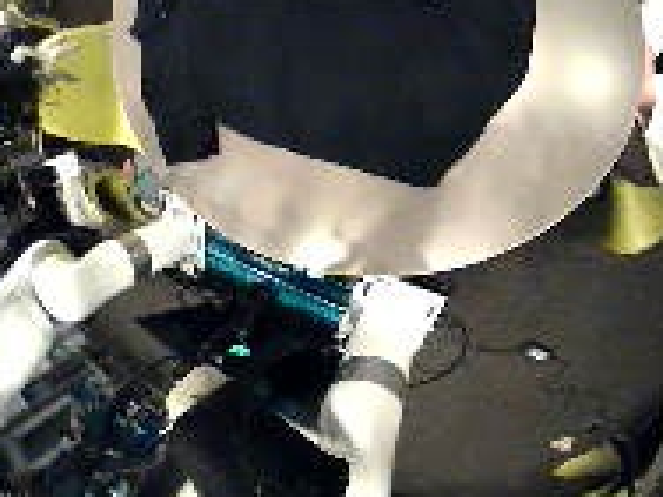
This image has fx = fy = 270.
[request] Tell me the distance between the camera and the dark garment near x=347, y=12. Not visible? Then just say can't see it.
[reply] 22.5 cm
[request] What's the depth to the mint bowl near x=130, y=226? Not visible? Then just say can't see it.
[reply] can't see it
